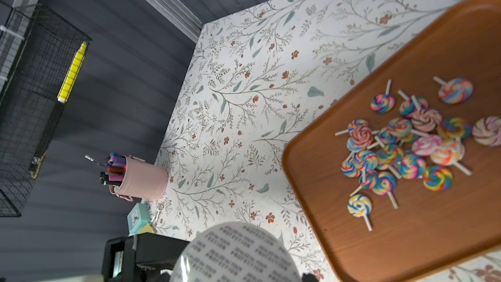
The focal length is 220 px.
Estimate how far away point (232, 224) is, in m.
0.085
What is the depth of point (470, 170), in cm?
22.1
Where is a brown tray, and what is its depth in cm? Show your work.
Location: (493, 42)
Endpoints: (403, 47), (485, 252)
Apparent span = sqrt((485 - 403)**2 + (252 - 47)**2) = 221 px
Actual span ~ 23.3 cm
Depth = focal length * actual span / apparent span = 220 * 23.3 / 221 = 23.2 cm
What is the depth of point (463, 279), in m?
0.209
